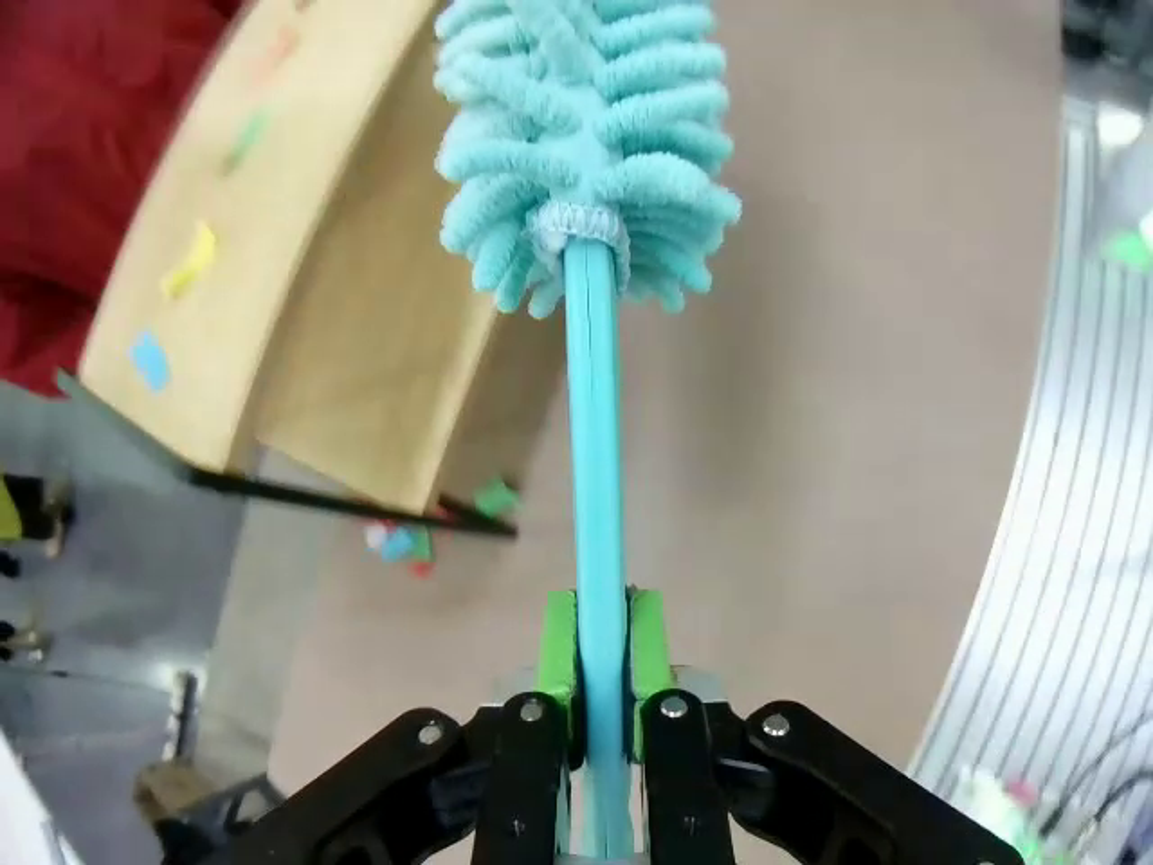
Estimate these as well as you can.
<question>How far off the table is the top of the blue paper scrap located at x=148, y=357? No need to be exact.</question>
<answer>34 cm</answer>
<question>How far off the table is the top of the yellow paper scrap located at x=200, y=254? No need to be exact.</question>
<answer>34 cm</answer>
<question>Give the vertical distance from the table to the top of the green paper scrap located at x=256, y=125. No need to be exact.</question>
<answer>34 cm</answer>
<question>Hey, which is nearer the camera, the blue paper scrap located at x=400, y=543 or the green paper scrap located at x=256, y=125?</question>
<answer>the green paper scrap</answer>
